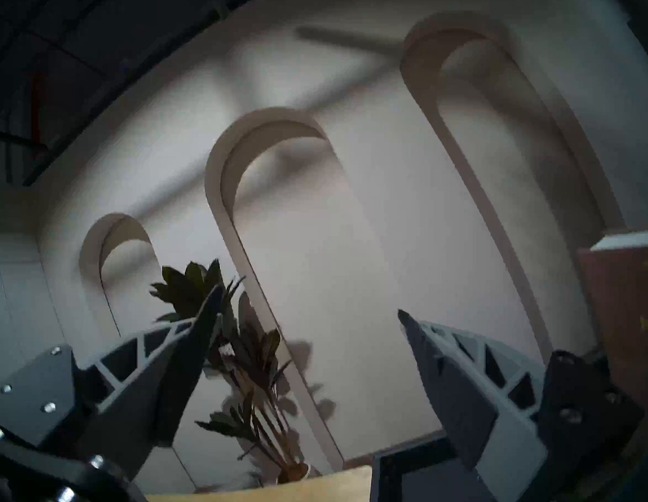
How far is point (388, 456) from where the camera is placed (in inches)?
14.98

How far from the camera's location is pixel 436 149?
132.6 centimetres

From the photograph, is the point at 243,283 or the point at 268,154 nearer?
the point at 243,283

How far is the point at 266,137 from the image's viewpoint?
168.4 centimetres

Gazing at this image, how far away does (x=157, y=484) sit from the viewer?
1.662 m

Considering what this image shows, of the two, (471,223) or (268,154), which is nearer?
(471,223)

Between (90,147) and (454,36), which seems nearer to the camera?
(454,36)

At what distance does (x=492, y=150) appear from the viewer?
4.776 ft

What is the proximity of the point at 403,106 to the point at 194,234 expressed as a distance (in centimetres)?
138.1

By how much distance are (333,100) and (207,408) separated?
6.989ft

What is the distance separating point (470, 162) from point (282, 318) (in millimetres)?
1451

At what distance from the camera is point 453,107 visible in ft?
4.890

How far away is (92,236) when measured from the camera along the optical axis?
177.4cm

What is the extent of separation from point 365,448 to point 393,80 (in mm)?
2166

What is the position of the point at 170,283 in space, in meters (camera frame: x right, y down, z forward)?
(-0.726, 0.157, 1.212)

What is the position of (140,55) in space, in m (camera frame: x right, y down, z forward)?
(-1.326, -1.431, 1.594)

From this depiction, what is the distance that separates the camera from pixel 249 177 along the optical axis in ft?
5.597
